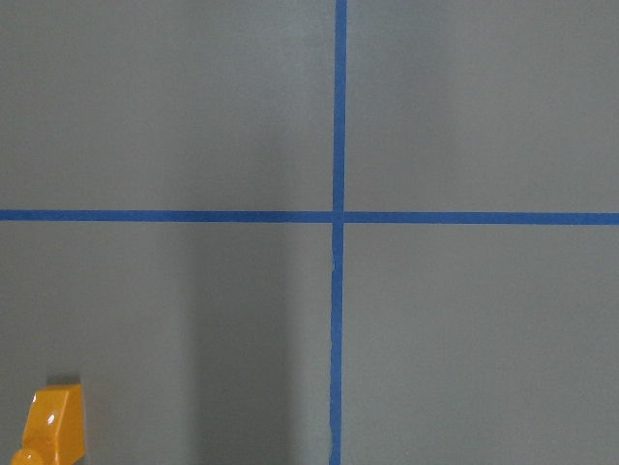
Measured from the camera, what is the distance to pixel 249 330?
390mm

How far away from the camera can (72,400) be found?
384 mm

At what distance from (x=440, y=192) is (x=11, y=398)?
0.425 m

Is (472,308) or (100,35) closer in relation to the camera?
(472,308)

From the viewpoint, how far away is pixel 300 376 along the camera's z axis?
385mm

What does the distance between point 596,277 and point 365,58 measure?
0.269 metres

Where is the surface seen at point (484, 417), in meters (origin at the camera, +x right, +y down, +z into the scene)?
(0.145, 0.155, 0.373)

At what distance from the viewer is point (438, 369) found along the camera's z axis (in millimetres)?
377

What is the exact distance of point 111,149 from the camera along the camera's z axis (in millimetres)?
404

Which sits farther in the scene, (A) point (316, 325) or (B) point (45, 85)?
(B) point (45, 85)

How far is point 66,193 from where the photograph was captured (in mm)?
406

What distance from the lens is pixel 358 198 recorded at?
1.269 feet

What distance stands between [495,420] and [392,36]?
0.338 meters

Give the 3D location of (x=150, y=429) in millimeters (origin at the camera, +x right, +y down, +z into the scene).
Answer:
(-141, 174, 392)

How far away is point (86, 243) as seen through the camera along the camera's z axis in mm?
403

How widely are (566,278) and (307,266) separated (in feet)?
0.712

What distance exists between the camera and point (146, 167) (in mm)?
401

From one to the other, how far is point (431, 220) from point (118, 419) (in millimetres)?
325

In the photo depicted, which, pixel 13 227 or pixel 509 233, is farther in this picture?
pixel 13 227

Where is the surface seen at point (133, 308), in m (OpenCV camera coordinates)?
(-0.157, 0.069, 0.398)

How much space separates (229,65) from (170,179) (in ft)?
0.376
